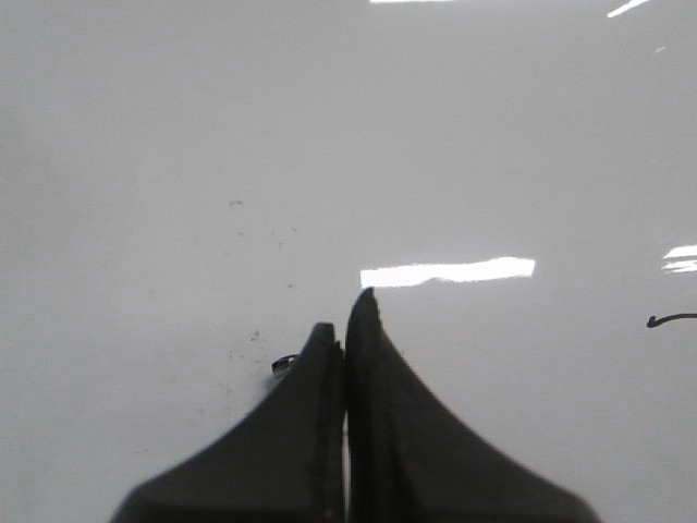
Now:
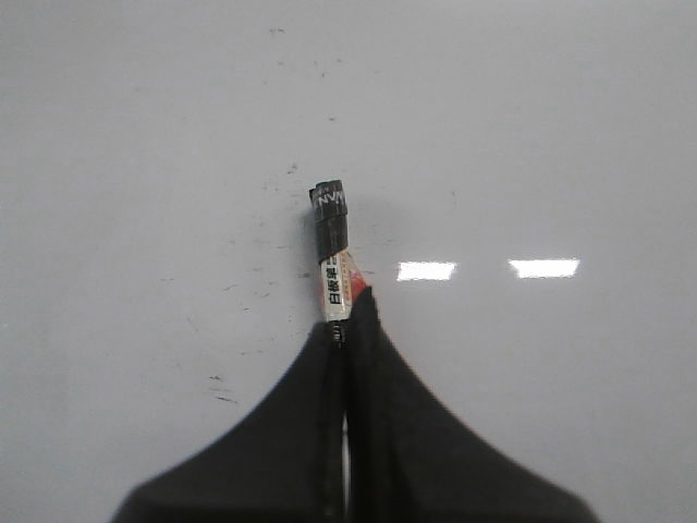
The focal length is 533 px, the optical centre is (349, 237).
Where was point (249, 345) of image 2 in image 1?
hidden
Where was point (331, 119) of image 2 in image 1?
[290, 286]
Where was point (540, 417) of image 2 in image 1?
out of view
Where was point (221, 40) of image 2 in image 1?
[184, 214]
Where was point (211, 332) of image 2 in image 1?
hidden
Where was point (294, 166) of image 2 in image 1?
[257, 333]
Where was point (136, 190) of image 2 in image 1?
[107, 364]
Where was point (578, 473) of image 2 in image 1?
out of view
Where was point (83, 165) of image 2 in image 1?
[54, 341]
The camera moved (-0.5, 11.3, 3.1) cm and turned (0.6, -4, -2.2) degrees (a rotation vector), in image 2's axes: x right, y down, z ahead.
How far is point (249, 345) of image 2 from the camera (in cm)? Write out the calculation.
Match in image 1: hidden, so can't triangulate
Estimated depth ≈ 32.6 cm
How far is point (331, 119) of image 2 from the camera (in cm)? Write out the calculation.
Match in image 1: (290, 286)
Lens distortion: small
With the camera's turn undone = (290, 286) rotated by (-0.6, 4, 2.2) degrees = (325, 290)
Parallax in y = 290 - 119 = 171 px
Pixels from centre = 290 - 237 = 53 px
Depth = (focal length × move down - pixels from centre × move ahead) / parallax = (533 × 11.3 - 53 × 3.1) / 171 = (6022.9 - 164.3) / 171 = 5858.6 / 171 = 34.3 cm
